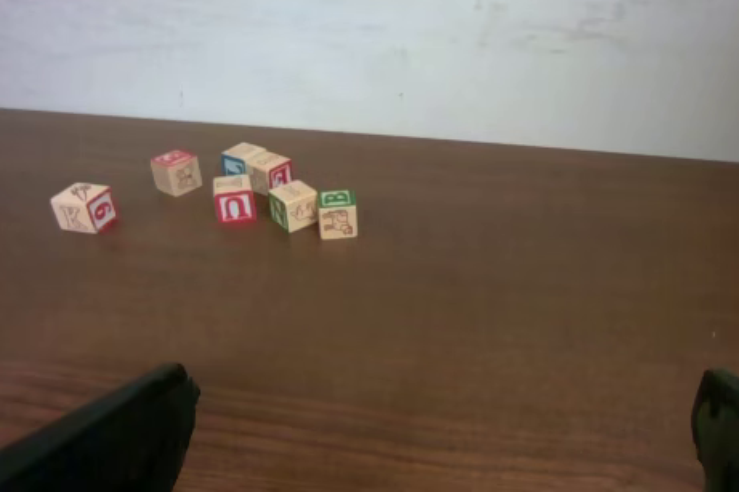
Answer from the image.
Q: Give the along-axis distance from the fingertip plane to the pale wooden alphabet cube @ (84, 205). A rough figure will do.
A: 12 in
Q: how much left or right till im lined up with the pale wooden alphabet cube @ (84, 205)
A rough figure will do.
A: 11 in left
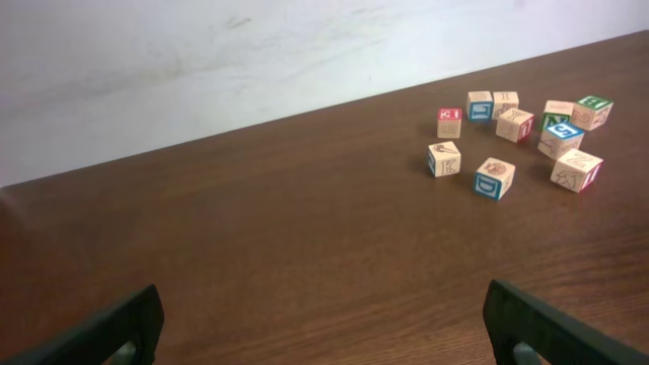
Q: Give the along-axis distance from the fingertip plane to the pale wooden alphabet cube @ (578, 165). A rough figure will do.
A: 10 in
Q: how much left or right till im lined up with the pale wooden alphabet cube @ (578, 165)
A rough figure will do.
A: 10 in right
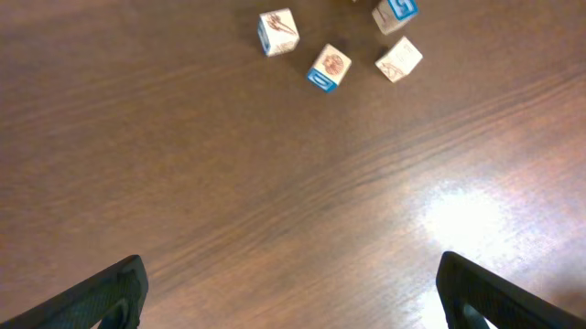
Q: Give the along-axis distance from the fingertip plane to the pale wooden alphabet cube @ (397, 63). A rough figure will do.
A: 10 in
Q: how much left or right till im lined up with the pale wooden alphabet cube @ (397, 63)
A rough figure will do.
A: 4 in right
